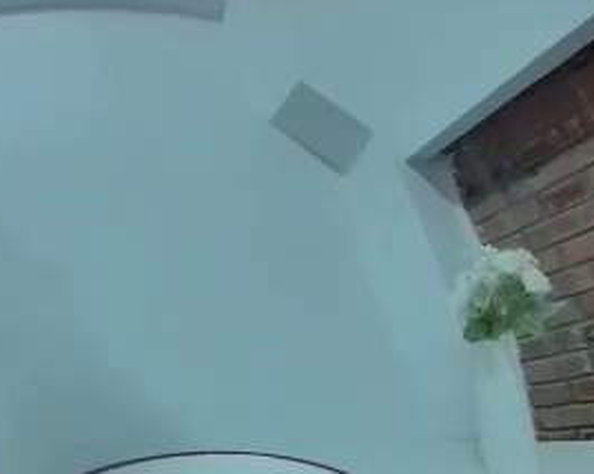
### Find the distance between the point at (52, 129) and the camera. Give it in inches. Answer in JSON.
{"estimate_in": 22.2}

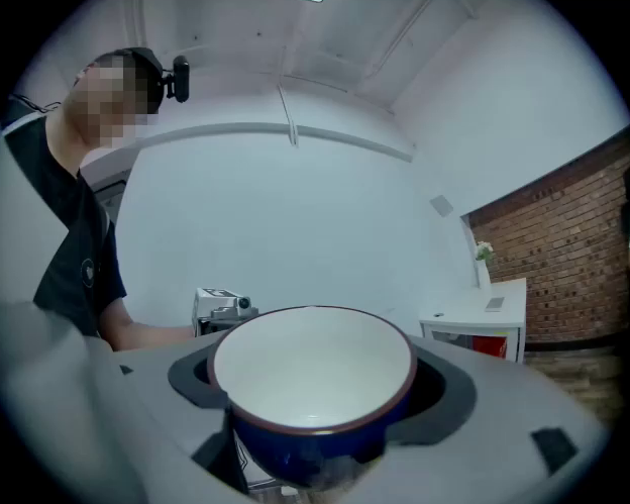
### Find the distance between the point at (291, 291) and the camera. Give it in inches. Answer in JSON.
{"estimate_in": 23.8}

